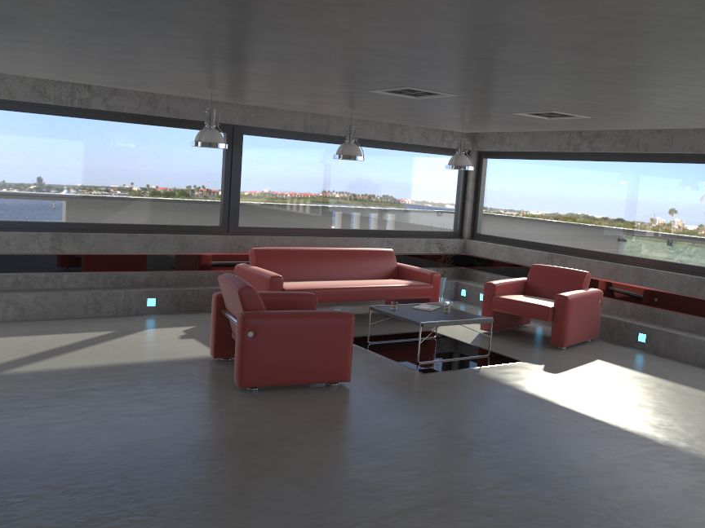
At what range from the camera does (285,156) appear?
10.3 meters

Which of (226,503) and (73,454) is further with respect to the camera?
(73,454)

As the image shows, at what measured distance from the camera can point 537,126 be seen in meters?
8.73

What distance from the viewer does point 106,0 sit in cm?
357

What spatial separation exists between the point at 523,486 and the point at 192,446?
2.18 metres

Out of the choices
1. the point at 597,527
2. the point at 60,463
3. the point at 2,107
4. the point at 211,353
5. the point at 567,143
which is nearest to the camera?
the point at 597,527

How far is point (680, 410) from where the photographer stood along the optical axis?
6.44 metres

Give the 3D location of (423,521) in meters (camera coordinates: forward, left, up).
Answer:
(4.01, -0.39, -1.42)

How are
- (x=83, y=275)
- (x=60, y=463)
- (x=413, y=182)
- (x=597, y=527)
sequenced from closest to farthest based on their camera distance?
(x=597, y=527) → (x=60, y=463) → (x=83, y=275) → (x=413, y=182)

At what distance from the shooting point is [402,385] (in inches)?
261

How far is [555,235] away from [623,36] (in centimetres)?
752

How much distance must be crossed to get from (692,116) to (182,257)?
624 cm

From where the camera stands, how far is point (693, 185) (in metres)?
8.91

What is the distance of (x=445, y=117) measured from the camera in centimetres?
844

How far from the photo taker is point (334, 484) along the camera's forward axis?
442cm

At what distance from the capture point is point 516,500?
435 centimetres

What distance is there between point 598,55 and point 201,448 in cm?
348

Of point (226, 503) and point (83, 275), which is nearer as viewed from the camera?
point (226, 503)

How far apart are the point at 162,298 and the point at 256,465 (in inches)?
193

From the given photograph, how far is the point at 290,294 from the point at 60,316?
305 centimetres

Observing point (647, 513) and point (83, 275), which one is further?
point (83, 275)

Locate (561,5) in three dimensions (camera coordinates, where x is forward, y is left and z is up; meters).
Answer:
(3.00, -0.88, 1.09)

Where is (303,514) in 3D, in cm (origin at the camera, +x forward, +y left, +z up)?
(401, 27, -138)
